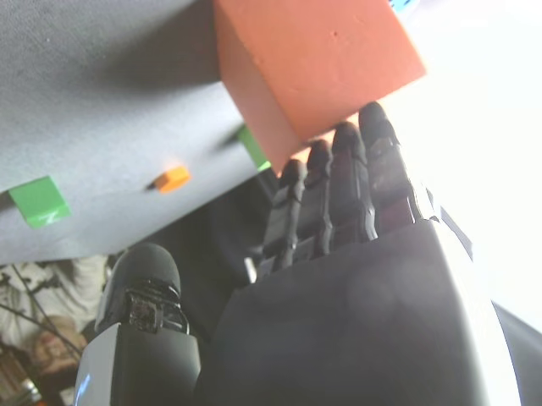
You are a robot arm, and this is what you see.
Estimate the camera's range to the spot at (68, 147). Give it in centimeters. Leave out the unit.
21.7
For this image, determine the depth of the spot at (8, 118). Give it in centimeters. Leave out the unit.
15.9
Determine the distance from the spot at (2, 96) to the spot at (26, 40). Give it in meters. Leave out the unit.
0.040
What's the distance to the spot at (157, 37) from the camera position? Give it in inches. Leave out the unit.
6.8
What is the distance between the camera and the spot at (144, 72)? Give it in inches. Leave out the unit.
7.6
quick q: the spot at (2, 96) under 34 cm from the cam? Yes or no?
yes
